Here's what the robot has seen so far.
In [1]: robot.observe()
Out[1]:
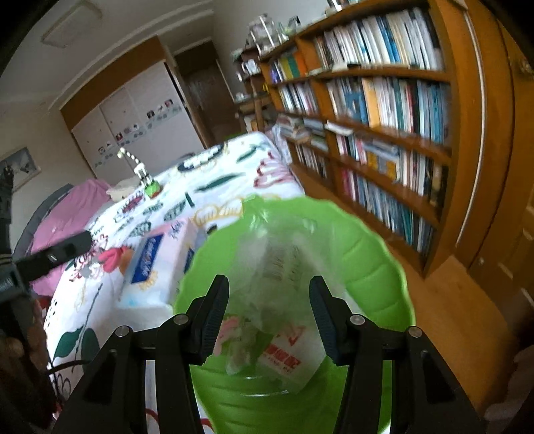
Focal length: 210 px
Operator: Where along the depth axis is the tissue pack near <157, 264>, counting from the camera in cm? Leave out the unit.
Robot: 19.2
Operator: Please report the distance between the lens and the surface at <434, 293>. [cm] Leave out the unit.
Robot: 65.0
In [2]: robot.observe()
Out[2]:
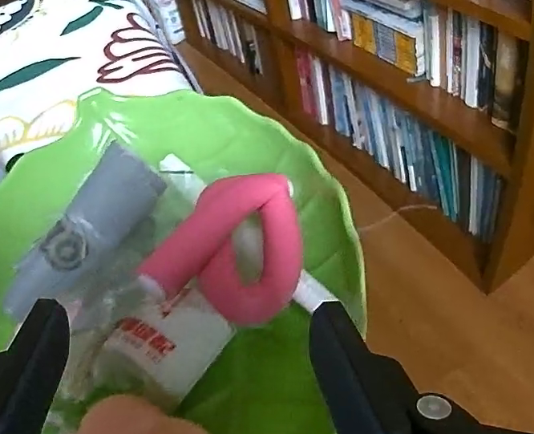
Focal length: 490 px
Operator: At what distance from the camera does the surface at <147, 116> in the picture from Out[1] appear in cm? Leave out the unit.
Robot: 280.3
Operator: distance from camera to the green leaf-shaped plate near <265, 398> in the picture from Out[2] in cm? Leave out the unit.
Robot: 17.9
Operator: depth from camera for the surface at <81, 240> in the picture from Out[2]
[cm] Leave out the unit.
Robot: 19.0
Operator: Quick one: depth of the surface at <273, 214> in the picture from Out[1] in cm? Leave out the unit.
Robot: 20.5
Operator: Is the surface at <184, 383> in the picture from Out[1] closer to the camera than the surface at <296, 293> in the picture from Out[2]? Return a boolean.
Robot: true
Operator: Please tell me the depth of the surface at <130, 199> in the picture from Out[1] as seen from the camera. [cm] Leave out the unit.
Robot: 56.8
